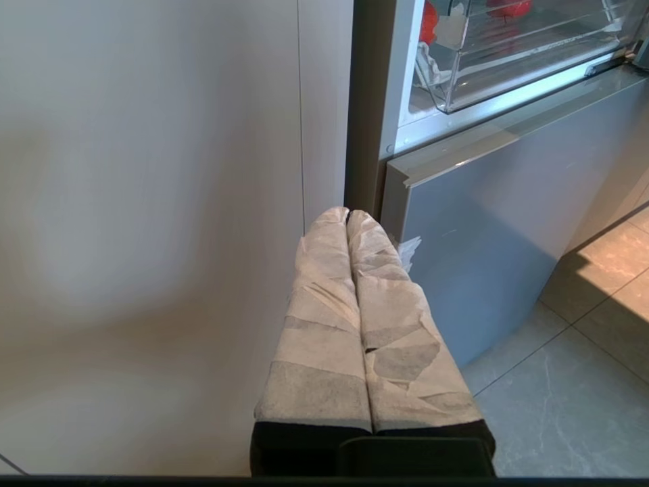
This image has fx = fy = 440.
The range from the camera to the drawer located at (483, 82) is 0.651 m.
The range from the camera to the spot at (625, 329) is 1.368 m.
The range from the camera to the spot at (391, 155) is 0.603 m.
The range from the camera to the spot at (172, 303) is 0.553 m.
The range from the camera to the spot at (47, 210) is 0.389 m.
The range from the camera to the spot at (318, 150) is 0.548 m.
